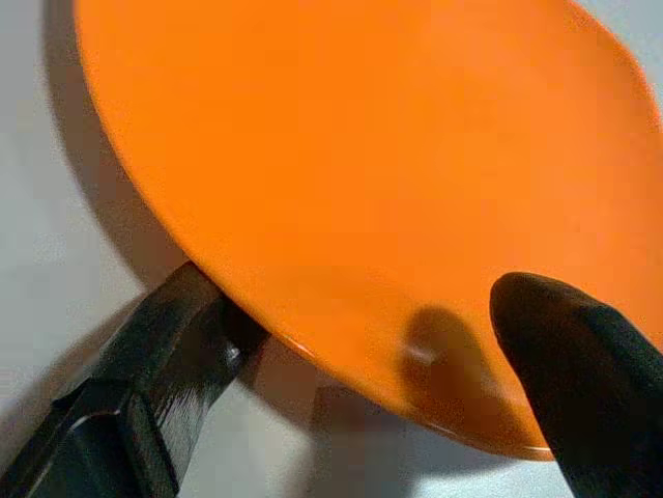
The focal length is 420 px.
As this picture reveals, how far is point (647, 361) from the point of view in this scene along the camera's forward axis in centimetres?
6.5

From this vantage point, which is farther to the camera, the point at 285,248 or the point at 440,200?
the point at 440,200

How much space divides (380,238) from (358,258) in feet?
0.04

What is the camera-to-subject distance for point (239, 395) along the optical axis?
0.10 metres

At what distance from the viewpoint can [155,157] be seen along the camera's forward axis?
0.274 ft

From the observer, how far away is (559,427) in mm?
77

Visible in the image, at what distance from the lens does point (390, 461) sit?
0.339ft

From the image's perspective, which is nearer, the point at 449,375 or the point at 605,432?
the point at 605,432

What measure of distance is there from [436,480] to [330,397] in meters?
0.03

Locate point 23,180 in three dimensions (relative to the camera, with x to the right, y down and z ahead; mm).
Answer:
(-73, -16, 99)

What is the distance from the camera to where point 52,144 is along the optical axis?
0.10 meters

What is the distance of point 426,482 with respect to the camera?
0.10m

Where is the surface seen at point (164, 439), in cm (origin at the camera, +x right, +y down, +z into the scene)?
(-2.6, 2.9, 6.5)

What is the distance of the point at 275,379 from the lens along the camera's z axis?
0.10 metres

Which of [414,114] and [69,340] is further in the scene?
[414,114]

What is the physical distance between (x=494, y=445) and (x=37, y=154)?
0.410ft

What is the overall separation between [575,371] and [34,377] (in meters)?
0.10

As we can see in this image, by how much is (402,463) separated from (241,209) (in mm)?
73

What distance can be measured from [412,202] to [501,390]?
2.16 inches

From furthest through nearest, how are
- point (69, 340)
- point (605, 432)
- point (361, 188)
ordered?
point (361, 188), point (69, 340), point (605, 432)

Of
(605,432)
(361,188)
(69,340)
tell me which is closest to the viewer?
(605,432)

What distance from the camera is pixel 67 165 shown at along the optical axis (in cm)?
10.2

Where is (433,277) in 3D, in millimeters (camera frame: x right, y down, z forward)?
(26, 8, 112)
